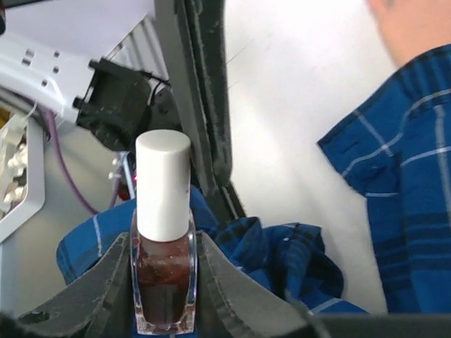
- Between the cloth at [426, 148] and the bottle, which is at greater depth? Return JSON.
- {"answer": "cloth"}
